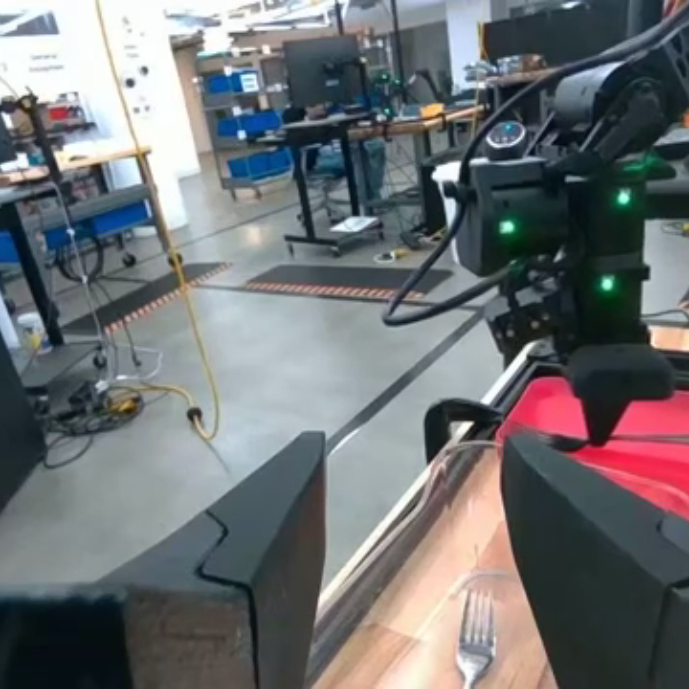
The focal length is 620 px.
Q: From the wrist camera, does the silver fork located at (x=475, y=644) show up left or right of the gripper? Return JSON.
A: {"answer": "right"}
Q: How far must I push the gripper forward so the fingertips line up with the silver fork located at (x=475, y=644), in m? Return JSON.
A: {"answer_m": 0.220}
